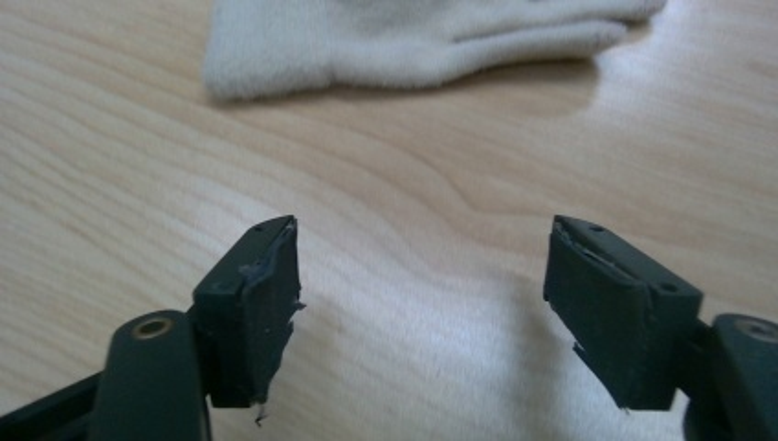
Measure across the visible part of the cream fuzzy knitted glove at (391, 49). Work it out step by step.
True span ~ 16.2 cm
Edges: (208, 49), (604, 49)
Apparent span = 604 - 208 = 396 px
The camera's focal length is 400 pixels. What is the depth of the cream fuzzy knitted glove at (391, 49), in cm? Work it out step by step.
Distance from the camera = focal length * true span / apparent span = 400 * 16.2 / 396 = 16.4 cm
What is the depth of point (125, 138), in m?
0.156
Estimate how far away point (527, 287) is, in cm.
12.0
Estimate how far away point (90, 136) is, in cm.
15.7
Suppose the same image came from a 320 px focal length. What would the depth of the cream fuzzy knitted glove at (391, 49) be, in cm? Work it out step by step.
Distance from the camera = focal length * true span / apparent span = 320 * 16.2 / 396 = 13.1 cm
